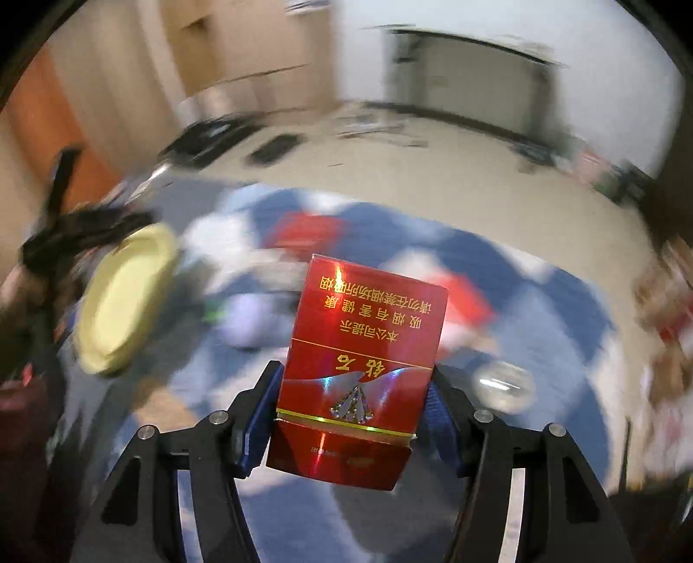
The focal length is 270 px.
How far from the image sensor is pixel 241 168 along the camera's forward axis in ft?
4.325

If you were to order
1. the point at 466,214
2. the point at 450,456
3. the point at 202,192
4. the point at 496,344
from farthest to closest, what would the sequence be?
the point at 466,214 → the point at 202,192 → the point at 496,344 → the point at 450,456

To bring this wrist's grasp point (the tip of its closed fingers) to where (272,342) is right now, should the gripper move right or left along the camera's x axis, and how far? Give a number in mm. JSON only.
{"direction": "left", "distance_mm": 93}

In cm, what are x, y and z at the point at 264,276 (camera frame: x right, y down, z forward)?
(-11.6, -2.6, 35.0)

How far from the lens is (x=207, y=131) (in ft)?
4.817

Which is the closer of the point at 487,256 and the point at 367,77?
the point at 487,256

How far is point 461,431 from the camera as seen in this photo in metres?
0.068

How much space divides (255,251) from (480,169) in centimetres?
128.0

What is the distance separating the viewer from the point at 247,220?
1.352 feet

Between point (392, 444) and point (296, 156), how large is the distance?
151.7cm

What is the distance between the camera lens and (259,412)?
77mm

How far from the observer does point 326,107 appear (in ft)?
5.364

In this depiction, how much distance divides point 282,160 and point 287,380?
1486mm

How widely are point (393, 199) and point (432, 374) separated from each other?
3.545ft

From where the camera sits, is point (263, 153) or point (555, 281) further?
point (263, 153)

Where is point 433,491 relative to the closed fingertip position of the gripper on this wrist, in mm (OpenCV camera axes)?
(82, 160, 78)

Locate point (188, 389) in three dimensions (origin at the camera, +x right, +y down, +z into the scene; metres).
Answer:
(-0.206, 0.119, 0.282)

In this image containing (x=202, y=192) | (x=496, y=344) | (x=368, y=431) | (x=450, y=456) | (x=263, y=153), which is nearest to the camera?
(x=450, y=456)

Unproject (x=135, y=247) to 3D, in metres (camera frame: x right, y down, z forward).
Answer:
(-0.451, -0.102, 0.422)

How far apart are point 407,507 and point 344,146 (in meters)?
1.538

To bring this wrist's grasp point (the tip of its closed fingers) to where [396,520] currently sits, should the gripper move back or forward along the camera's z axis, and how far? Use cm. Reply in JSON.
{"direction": "forward", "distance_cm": 6.6}

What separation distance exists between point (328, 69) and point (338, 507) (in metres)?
2.196

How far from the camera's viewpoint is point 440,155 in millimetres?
1232

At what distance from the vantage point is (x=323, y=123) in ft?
5.037

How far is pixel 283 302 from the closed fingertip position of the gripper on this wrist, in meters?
0.216

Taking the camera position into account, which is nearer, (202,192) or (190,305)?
(190,305)

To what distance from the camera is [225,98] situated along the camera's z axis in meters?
1.410
